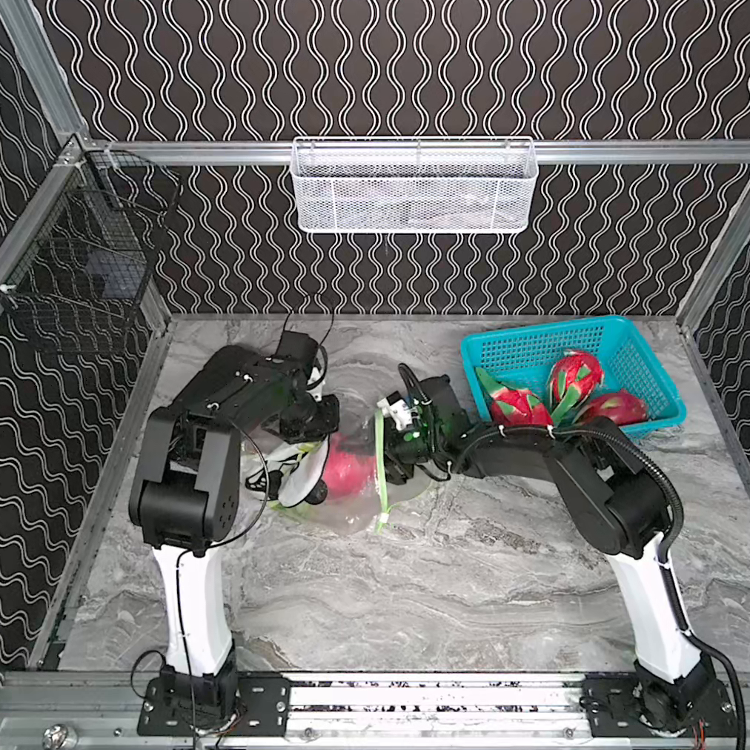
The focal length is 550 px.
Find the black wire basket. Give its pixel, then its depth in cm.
(90, 260), 92.7 cm
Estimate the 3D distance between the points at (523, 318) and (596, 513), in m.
0.77
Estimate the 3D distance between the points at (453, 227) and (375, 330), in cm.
34.8
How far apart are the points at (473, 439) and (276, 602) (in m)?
0.40
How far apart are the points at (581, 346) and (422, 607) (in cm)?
59.2
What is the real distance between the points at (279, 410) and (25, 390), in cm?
39.6
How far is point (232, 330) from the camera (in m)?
1.22
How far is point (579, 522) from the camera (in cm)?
59.7
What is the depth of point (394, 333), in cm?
120.8
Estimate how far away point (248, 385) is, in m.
0.68
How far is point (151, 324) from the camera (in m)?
1.25
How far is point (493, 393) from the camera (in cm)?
100.4
